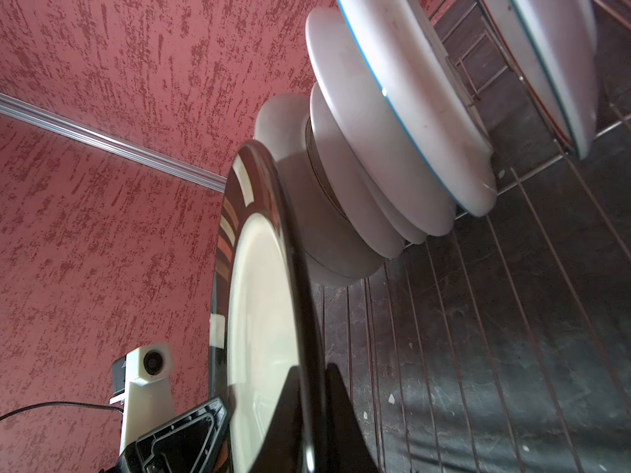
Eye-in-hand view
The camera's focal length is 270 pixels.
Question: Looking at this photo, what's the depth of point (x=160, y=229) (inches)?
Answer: 29.2 inches

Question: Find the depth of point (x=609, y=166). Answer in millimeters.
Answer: 185 millimeters

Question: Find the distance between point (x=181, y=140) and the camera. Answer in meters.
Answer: 0.711 meters

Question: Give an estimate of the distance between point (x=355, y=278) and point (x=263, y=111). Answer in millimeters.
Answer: 168 millimeters

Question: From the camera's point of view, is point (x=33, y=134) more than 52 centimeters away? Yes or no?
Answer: yes

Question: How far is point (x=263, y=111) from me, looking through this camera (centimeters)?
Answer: 23.8 centimeters

